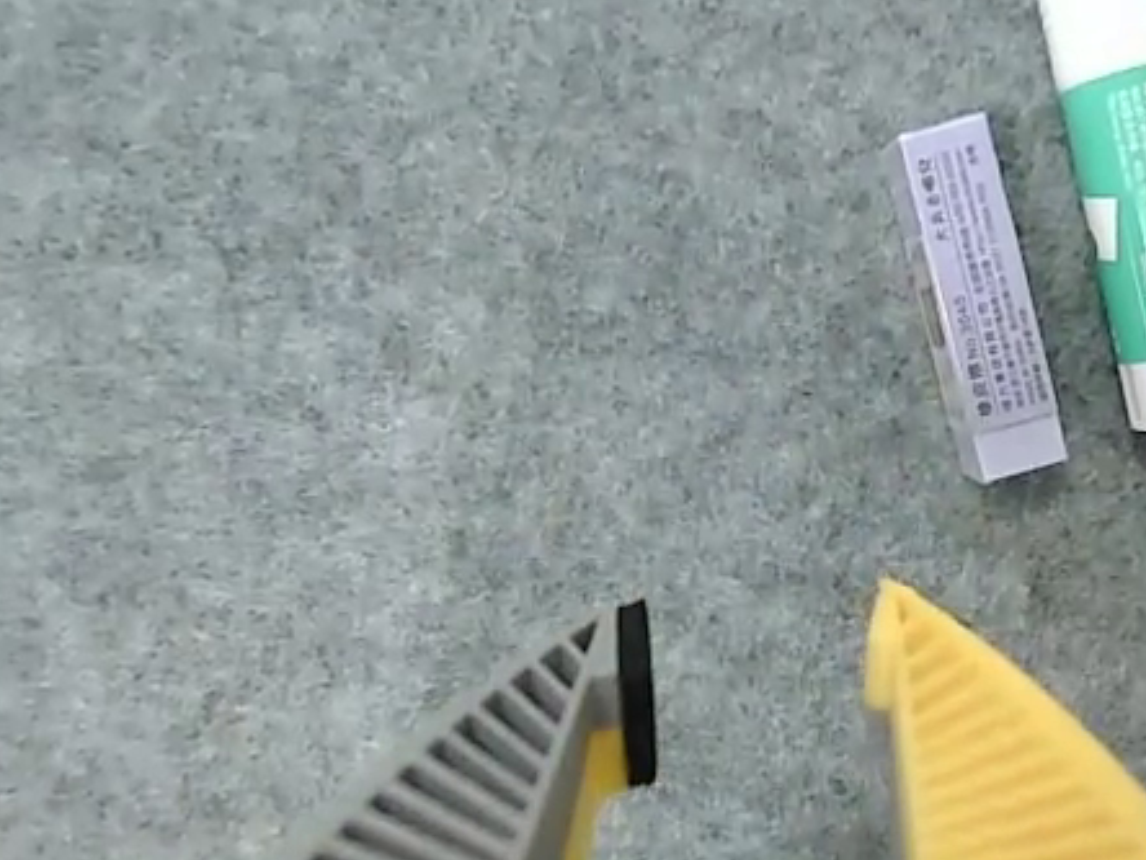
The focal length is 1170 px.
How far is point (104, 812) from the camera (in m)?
0.213
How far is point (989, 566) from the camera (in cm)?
21.1
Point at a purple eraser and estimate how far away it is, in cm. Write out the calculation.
Location: (982, 298)
Edge pixels: (933, 128), (1018, 474)
Size in the image = sqrt((1018 - 933)**2 + (474 - 128)**2) = 356 px
Actual size ~ 5.8 cm
Distance from the camera = focal length * actual size / size in the image = 1170 * 5.8 / 356 = 19.1 cm
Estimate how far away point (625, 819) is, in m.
0.213
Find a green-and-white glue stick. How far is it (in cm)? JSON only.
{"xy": [1144, 184], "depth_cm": 18.8}
